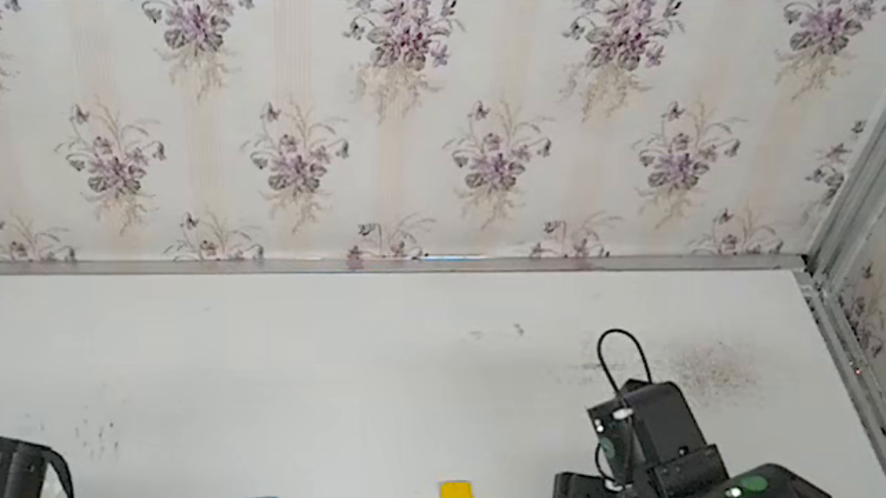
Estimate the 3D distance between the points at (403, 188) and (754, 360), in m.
0.447
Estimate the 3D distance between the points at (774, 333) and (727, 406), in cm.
14.0
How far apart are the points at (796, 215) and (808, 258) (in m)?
0.068
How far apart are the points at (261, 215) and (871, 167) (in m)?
0.703
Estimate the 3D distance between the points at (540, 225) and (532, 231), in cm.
1.2
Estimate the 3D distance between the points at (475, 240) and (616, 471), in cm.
59.5
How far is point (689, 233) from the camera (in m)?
1.256
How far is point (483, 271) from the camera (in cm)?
126.5
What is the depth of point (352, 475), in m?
1.089
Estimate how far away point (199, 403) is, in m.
1.093
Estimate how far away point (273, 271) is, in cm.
125.5
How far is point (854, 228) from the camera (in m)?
1.209
